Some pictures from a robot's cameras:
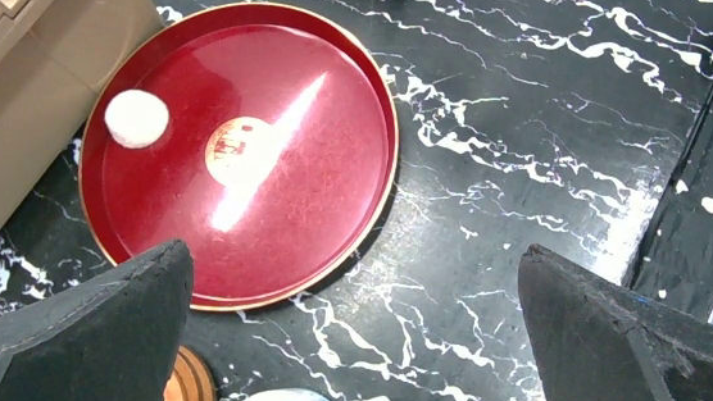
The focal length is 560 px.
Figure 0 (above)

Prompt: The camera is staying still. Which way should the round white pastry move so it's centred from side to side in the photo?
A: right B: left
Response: A

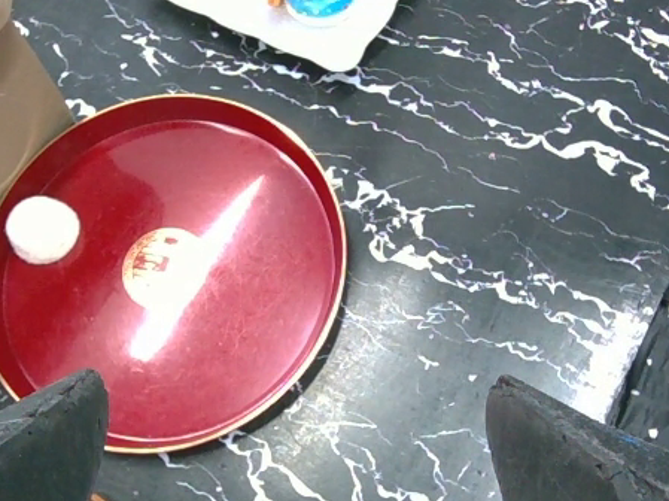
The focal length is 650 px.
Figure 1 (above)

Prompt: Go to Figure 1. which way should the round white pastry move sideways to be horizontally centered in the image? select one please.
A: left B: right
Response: B

